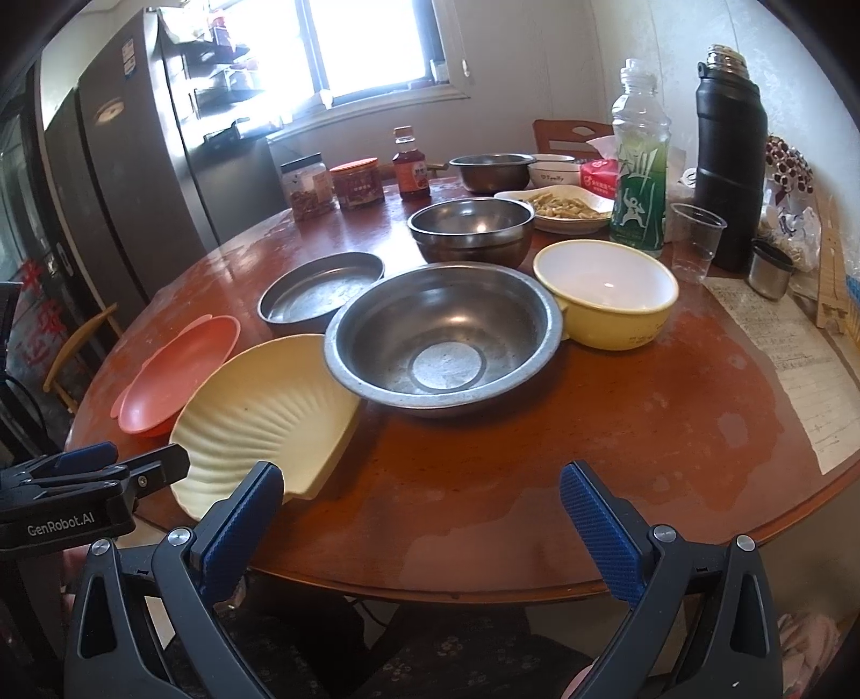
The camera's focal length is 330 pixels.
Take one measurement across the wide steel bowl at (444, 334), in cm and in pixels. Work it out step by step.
Actual size ≈ 14.1 cm
Opposite edges: (323, 350), (562, 323)
Apparent size = sqrt((562 - 323)^2 + (350 - 323)^2) = 241 px
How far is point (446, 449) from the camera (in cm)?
18.0
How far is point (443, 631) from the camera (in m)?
0.22
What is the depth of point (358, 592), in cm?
12.7
